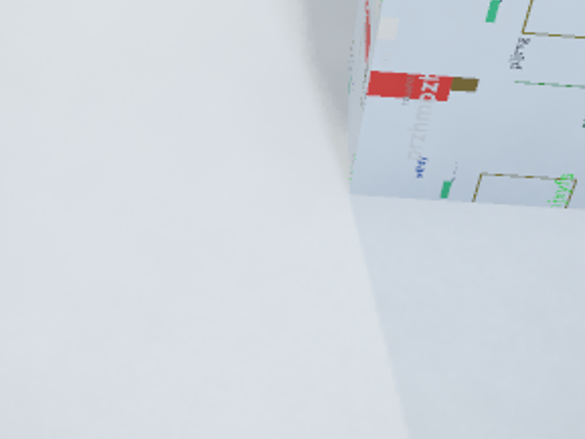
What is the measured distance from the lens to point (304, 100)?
1.621 feet

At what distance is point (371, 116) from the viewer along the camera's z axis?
1.441 ft

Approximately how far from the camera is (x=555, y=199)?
1.541ft

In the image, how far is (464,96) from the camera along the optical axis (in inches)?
16.97
